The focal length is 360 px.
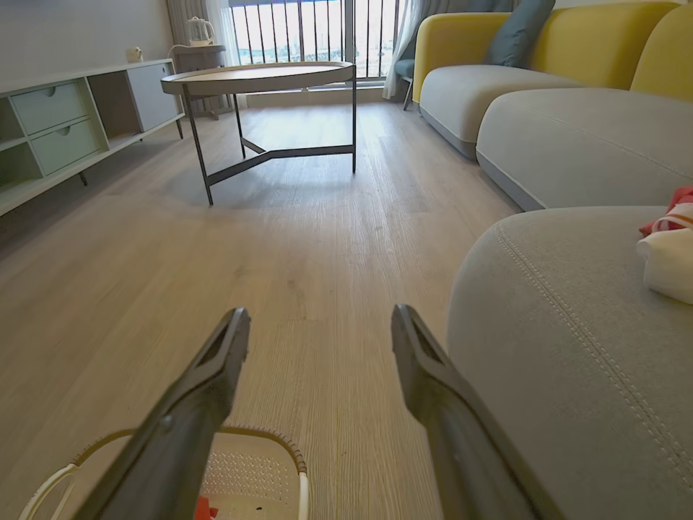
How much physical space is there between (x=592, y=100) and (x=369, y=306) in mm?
993

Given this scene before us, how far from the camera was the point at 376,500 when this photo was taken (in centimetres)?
51.9

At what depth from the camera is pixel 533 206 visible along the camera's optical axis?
1.158 m

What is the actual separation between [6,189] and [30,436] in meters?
1.066

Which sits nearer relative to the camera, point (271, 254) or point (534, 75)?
point (271, 254)

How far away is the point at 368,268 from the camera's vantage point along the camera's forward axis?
1031mm

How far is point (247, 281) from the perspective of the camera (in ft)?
3.262

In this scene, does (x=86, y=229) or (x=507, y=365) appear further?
(x=86, y=229)

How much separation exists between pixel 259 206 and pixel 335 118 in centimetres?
160.0

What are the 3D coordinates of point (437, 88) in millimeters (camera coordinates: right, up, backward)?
(539, 1016, -2153)

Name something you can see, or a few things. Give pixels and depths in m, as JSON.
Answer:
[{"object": "sofa", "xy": [577, 131], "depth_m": 0.963}]

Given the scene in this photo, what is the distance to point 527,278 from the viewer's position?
16.12 inches

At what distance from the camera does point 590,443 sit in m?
0.272

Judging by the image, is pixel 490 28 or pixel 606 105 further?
pixel 490 28

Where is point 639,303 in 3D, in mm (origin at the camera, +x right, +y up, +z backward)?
(249, -37, -318)

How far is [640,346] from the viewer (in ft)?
0.938

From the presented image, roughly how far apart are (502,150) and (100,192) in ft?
5.910

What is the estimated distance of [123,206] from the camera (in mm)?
1482
